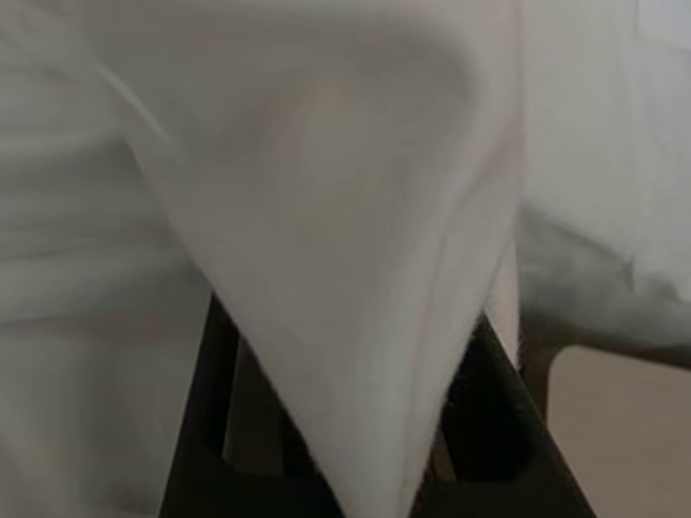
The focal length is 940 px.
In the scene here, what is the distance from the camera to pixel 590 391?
19.21 inches

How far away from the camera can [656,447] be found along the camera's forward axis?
1.657 ft

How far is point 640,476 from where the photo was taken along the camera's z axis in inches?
19.49

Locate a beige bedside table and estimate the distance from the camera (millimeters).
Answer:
[671, 438], 511 millimeters

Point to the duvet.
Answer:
(320, 72)

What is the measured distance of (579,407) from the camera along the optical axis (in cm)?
48.3

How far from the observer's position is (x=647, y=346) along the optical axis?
21.12 inches

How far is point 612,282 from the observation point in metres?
0.481

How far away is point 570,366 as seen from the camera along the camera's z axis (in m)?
0.485

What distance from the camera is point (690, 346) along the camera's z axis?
54.3 centimetres
